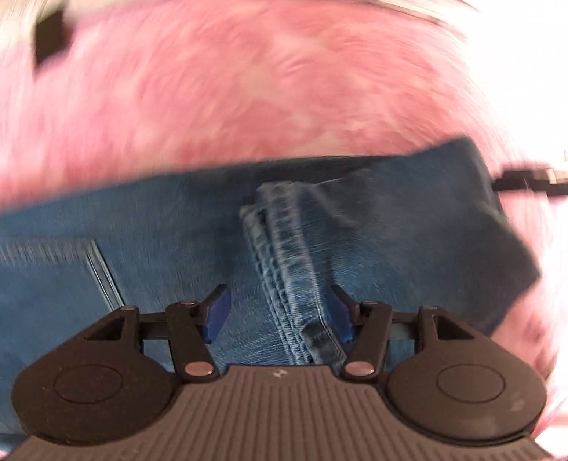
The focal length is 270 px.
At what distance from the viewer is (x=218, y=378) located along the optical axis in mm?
62

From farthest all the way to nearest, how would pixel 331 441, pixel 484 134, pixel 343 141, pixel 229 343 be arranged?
1. pixel 484 134
2. pixel 343 141
3. pixel 229 343
4. pixel 331 441

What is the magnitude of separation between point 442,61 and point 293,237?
1.530ft

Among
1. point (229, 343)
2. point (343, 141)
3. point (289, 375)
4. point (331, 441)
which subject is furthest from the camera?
point (343, 141)

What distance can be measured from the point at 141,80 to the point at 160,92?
0.118 feet

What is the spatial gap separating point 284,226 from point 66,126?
9.67 inches

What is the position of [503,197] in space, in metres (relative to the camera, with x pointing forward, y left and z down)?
(0.261, -0.280, -0.044)

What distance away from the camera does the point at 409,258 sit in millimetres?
187

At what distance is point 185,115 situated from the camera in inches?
8.61

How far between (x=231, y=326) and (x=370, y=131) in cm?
22.1

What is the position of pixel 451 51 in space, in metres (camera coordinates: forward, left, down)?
(0.394, -0.352, -0.379)

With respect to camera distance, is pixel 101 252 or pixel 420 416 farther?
pixel 101 252

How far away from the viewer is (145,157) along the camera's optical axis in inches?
7.76

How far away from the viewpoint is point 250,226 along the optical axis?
17.9 centimetres

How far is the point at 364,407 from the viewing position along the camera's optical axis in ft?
0.166

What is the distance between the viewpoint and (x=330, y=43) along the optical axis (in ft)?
0.999

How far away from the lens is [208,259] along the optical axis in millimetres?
173

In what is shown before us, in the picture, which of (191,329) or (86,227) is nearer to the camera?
(191,329)

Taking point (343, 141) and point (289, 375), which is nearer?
point (289, 375)

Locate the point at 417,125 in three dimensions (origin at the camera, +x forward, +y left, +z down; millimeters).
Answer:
(272, -156, -123)

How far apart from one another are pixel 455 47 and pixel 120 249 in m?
0.697

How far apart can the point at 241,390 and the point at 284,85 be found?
275mm

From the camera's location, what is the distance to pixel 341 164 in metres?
0.221
